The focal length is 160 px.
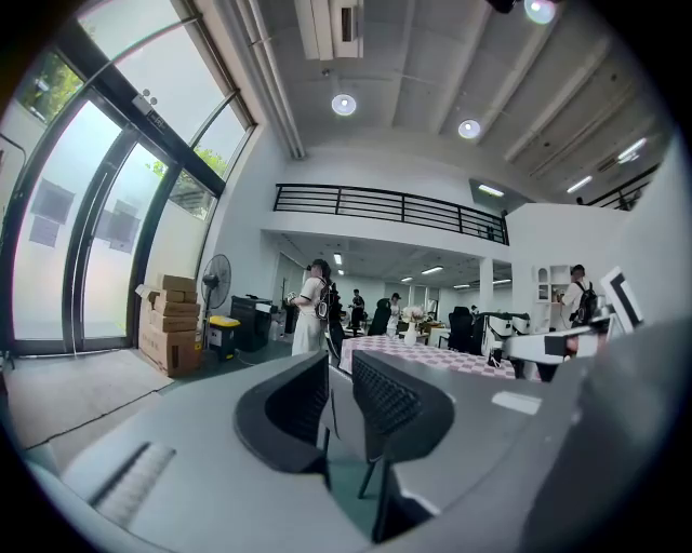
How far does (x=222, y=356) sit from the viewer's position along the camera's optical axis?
154.9 centimetres

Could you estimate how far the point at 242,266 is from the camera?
2.576 m

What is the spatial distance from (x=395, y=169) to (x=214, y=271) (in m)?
4.070

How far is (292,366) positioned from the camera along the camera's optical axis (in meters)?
0.082

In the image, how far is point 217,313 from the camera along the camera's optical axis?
2009mm

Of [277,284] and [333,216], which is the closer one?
[333,216]

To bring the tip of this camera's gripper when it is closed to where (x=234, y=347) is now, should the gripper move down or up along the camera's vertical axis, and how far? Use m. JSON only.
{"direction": "down", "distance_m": 0.875}

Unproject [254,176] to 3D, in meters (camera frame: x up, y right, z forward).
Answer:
(1.763, -1.462, 2.418)

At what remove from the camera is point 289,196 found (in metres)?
3.243

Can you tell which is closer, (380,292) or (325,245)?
(325,245)

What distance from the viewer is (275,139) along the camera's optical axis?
266.3cm

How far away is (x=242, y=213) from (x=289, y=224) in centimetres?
89.7

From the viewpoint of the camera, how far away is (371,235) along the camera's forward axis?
9.554ft

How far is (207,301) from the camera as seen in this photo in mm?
1729

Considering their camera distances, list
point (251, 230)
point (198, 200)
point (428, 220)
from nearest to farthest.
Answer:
1. point (198, 200)
2. point (251, 230)
3. point (428, 220)

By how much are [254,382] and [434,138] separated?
5478 millimetres

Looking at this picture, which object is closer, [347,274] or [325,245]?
[325,245]

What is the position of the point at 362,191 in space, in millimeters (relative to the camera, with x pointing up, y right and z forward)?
(1792, 535, 3183)

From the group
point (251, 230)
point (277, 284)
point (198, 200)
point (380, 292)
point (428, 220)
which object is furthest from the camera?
point (380, 292)

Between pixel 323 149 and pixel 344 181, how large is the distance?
1.128m

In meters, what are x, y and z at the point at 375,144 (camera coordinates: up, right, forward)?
(3.166, 0.916, 3.193)

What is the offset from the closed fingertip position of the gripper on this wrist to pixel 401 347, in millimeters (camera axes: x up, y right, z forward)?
(-510, 496, 1053)

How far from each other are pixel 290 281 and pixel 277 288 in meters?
0.722

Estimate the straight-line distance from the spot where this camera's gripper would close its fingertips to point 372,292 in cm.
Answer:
544.8

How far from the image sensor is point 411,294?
212.07 inches

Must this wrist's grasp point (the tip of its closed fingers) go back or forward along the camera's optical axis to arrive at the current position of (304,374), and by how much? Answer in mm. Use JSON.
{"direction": "back", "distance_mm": 29}

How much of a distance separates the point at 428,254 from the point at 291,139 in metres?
4.165
